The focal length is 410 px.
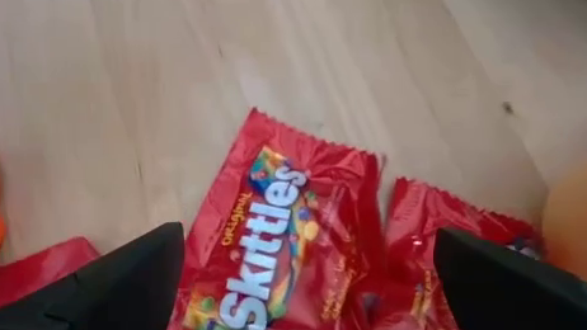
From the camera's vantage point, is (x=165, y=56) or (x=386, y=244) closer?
(x=386, y=244)

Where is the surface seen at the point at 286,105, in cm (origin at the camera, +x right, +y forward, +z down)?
(-0.3, 15.8, -2.3)

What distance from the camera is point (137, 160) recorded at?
0.15m

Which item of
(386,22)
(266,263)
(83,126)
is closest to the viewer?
(266,263)

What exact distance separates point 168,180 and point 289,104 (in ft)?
0.17

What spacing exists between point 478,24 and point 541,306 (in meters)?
0.14

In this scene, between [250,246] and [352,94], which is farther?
[352,94]

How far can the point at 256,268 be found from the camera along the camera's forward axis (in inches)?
4.94

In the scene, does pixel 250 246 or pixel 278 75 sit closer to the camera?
pixel 250 246

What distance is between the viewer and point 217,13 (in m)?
0.17

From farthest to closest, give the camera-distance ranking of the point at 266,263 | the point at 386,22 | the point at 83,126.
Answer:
the point at 386,22 > the point at 83,126 > the point at 266,263

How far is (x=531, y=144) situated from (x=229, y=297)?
0.408 ft

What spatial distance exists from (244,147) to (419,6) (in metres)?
0.10

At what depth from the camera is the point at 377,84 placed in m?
0.16

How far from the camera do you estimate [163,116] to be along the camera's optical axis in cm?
15.4

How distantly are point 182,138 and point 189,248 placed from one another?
0.04 metres

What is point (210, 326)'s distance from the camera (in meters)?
0.12

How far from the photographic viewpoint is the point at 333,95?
16.1 centimetres

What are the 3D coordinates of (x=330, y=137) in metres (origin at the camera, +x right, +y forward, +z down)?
(0.014, 0.155, -0.010)

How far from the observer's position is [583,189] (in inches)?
4.86

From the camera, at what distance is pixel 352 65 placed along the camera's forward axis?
16.5 cm

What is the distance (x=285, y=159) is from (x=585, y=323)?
0.10 meters

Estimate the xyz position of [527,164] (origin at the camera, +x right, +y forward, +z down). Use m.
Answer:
(0.087, 0.157, 0.000)
